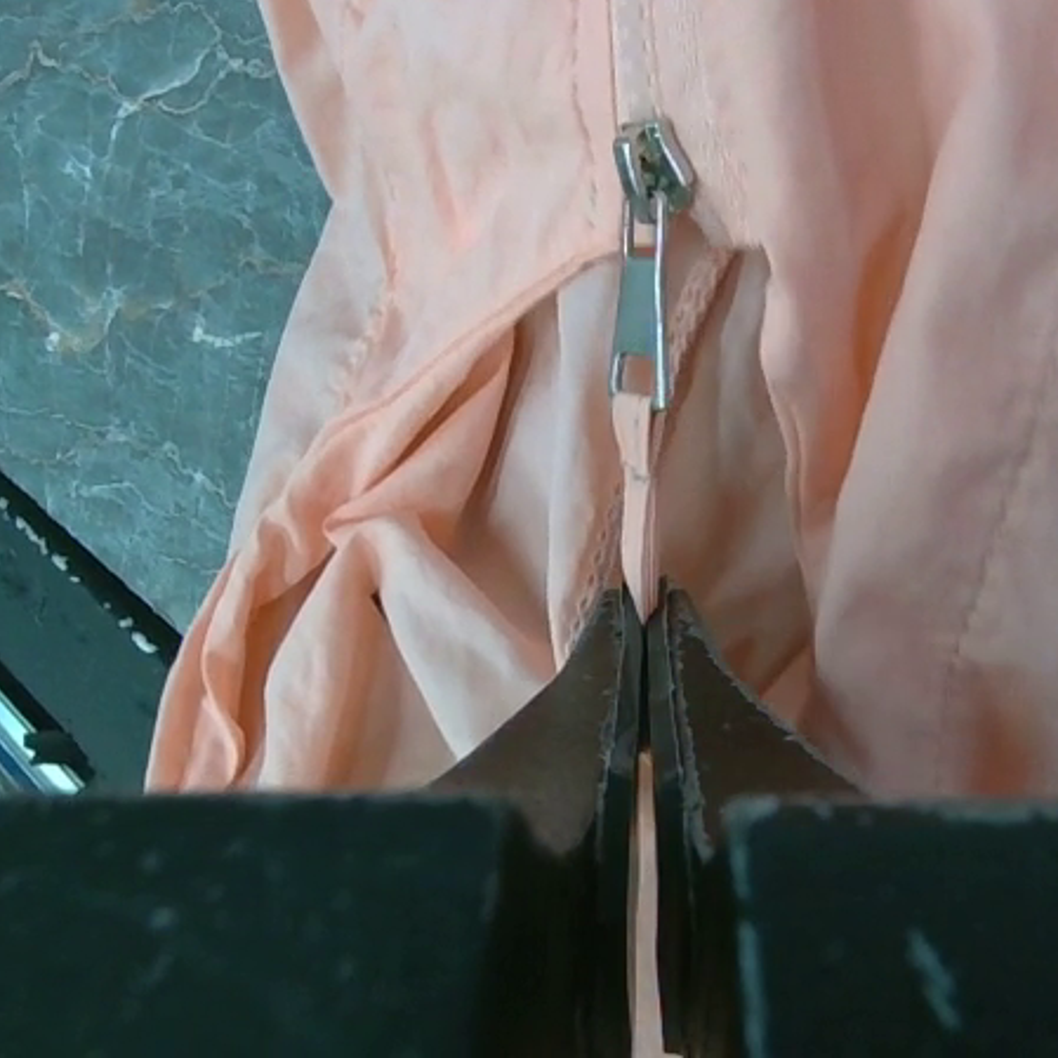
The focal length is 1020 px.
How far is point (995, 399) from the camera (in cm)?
13.0
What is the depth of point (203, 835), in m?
0.034
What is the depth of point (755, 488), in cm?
15.7
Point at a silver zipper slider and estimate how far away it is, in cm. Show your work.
Pixel: (653, 168)
Opposite edges: (650, 389), (655, 121)
Size in the image = √((655 − 650)² + (389 − 121)²) = 268 px
Physical size ≈ 3.9 cm
Depth = focal length × physical size / size in the image = 1020 × 3.9 / 268 = 14.8 cm
